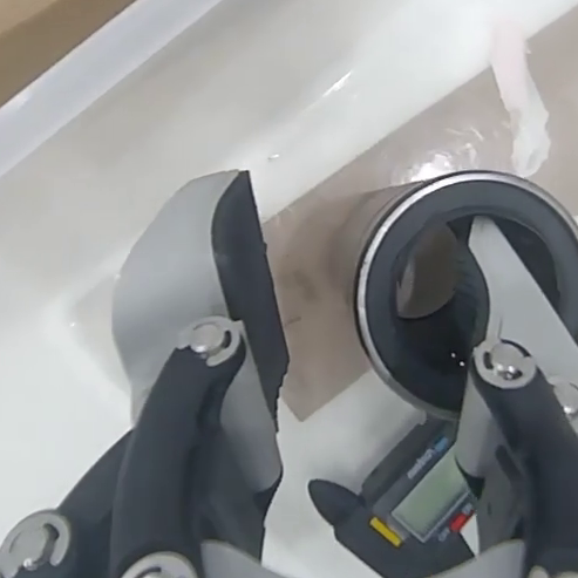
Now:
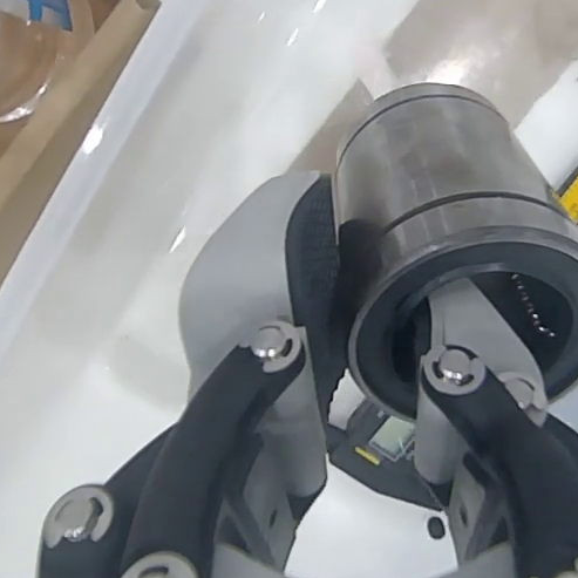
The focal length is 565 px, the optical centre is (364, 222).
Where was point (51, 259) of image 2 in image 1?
[135, 48]
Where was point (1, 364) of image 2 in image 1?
out of view
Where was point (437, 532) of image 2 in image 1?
out of view
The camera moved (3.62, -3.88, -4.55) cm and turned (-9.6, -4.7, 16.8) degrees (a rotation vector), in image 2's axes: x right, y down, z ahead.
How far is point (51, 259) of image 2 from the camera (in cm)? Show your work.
Same point in image 1: (135, 48)
Lens distortion: too large to triangulate
Depth ≈ 12.8 cm
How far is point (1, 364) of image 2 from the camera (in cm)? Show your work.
Same point in image 1: out of view, so can't triangulate
Depth ≈ 13.0 cm
